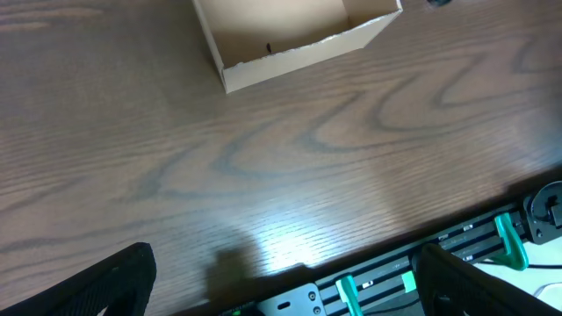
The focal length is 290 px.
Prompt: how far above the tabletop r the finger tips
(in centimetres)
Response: 26.6

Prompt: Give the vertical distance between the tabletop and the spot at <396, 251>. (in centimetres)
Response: 1.9

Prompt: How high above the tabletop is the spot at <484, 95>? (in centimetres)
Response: 0.0

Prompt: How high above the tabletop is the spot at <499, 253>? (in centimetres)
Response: 2.1

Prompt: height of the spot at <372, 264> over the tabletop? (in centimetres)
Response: 1.8

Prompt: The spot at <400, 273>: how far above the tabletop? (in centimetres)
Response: 1.9

